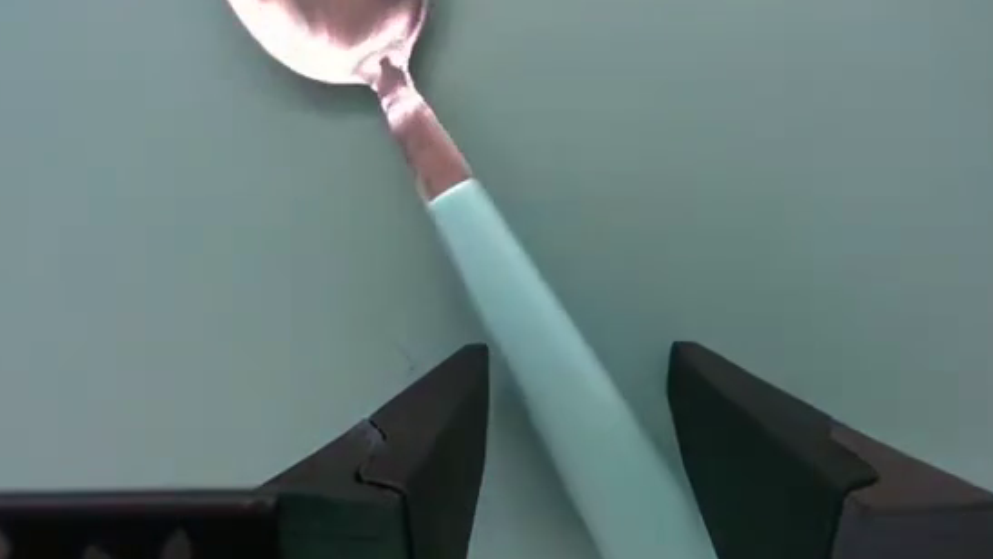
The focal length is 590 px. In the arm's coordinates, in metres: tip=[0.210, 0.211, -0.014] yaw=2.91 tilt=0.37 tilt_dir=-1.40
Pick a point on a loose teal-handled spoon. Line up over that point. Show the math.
Loose teal-handled spoon: pixel (489, 262)
Spot straight below the gripper: (582, 369)
Offset right in the picture ≈ -0.015 m
Offset up in the picture ≈ 0.020 m
Picture right, in the arm's axes = (cos(yaw), sin(yaw)) = (cos(2.91), sin(2.91)) = (-0.973, 0.230)
Picture up, in the arm's axes = (-sin(yaw), cos(yaw)) = (-0.230, -0.973)
Move = offset right · picture right + offset up · picture up = -0.015 · (-0.973, 0.230) + 0.020 · (-0.230, -0.973) = (0.010, -0.023) m
Target = tip + move = (0.210, 0.211) + (0.010, -0.023) = (0.220, 0.188) m
Distance to move = √(0.010² + (-0.023)²) = 0.025 m
Lined up to begin with (within 0.02 m)? 0.025 ≥ 0.02, so no
